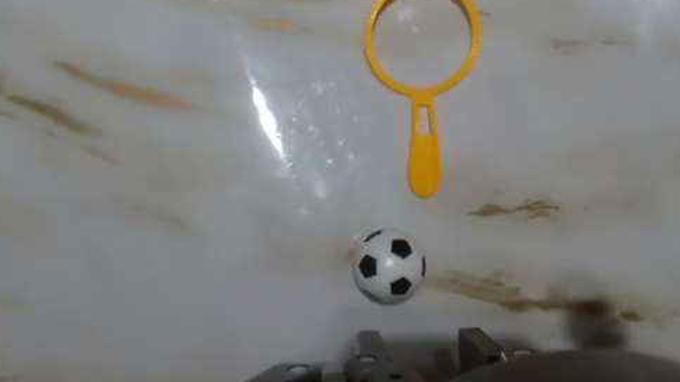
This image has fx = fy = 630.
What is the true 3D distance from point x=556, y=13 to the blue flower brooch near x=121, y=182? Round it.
The camera can't see the blue flower brooch from here.
Depth of point x=649, y=214 from the viewer? Round it.
The distance from the camera to point x=649, y=214 is 33 cm.
The ball — depth? Round it.
Seen from the camera, the ball lies at a depth of 29 cm.
Let me know whether point x=335, y=150 is farther from the camera than 20 cm. Reply YES or NO.
YES
